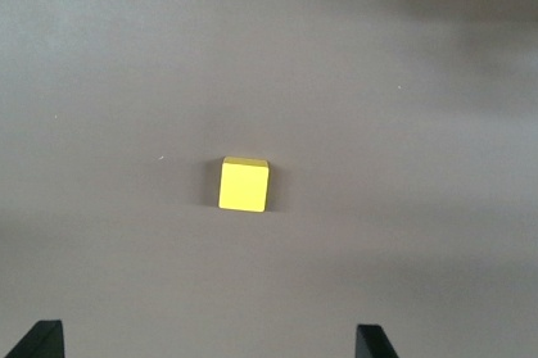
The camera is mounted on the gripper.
<question>What's the minimum gripper opening that fits around the yellow block at (245, 176), in centimetres? Format: JSON</question>
<answer>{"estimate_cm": 5.0}</answer>
